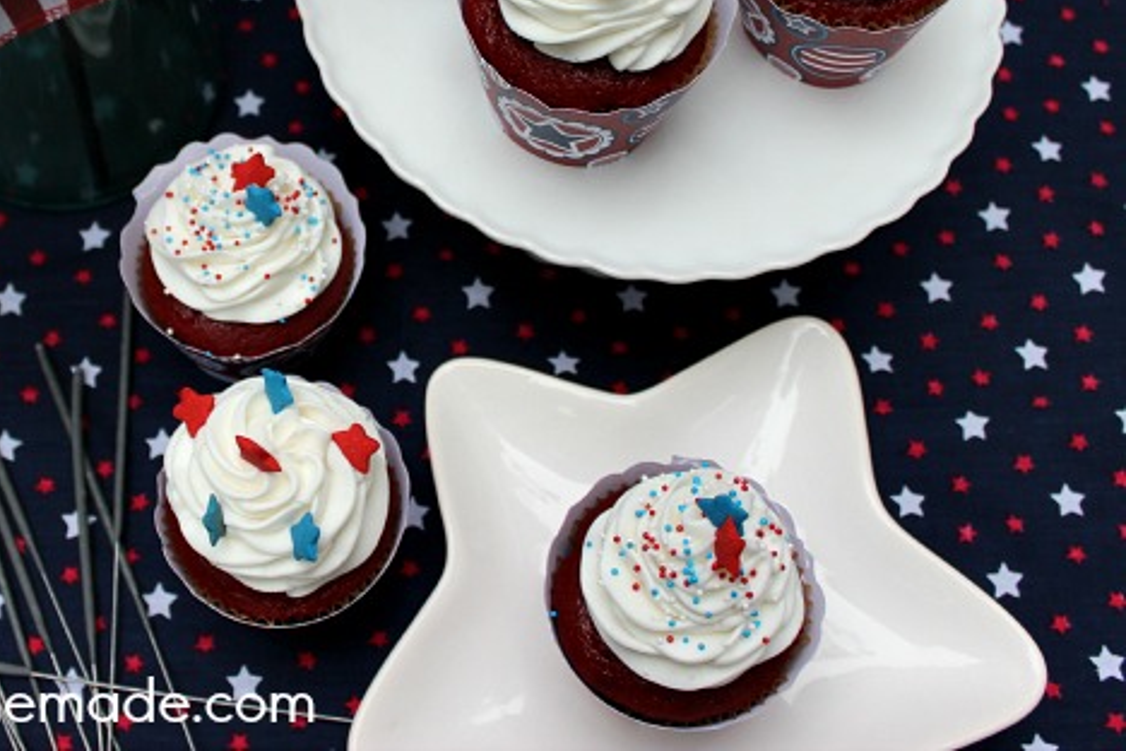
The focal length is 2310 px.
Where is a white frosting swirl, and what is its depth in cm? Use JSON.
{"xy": [689, 581], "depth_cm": 58.5}
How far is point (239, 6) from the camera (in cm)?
74.1
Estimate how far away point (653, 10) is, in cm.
60.7
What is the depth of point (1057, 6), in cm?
73.5
